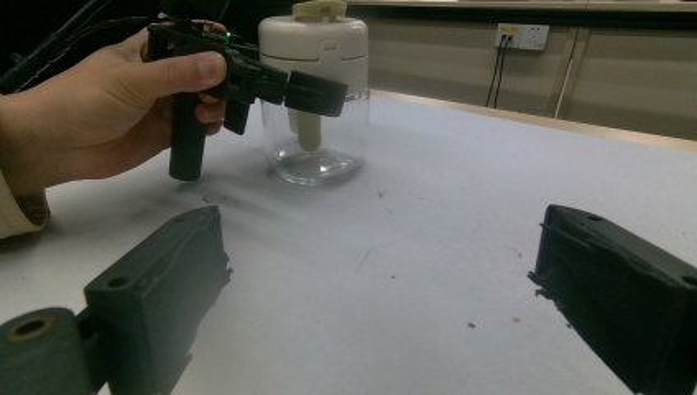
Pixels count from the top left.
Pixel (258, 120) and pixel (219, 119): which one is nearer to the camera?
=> pixel (219, 119)
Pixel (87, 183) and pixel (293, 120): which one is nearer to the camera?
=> pixel (293, 120)
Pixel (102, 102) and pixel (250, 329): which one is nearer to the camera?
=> pixel (250, 329)
